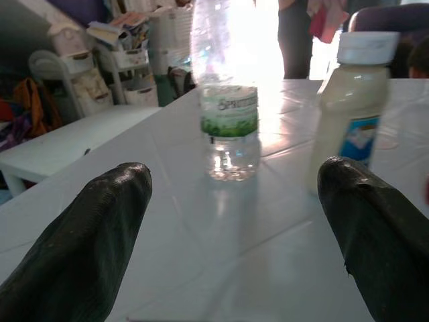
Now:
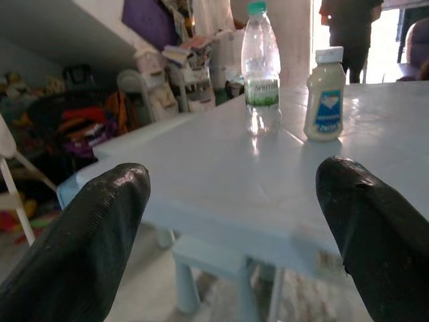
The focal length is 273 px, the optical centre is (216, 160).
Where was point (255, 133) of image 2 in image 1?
[220, 176]
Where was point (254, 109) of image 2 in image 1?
[217, 141]
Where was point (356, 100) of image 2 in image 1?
hidden
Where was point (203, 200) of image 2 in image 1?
out of view
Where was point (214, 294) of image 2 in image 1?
out of view
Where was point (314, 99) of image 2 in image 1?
[335, 130]
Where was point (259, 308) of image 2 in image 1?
out of view
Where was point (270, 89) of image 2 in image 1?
[246, 106]
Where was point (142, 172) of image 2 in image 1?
on the gripper
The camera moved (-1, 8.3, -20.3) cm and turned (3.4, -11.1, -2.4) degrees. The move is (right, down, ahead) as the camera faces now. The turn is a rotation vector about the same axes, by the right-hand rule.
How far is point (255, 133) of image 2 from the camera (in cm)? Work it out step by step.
In image 1: (220, 176)
Lens distortion: small
With the camera's turn undone = (220, 176) rotated by (-3.4, 11.1, 2.4) degrees = (273, 194)
Disparity in y = 194 - 133 = 61 px
Pixels from centre = 194 - 160 = 34 px
Depth = (focal length * move down - pixels from centre * move ahead) / disparity = (273 * 8.3 - 34 * (-20.3)) / 61 = (2265.9 - (-690.2)) / 61 = 2956.1 / 61 = 48.5 cm
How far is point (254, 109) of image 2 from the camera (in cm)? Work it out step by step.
In image 1: (217, 141)
Lens distortion: small
With the camera's turn undone = (217, 141) rotated by (-3.4, 11.1, 2.4) degrees = (271, 158)
Disparity in y = 158 - 109 = 49 px
Pixels from centre = 158 - 160 = -2 px
Depth = (focal length * move down - pixels from centre * move ahead) / disparity = (273 * 8.3 - (-2) * (-20.3)) / 49 = (2265.9 - 40.6) / 49 = 2225.3 / 49 = 45.4 cm
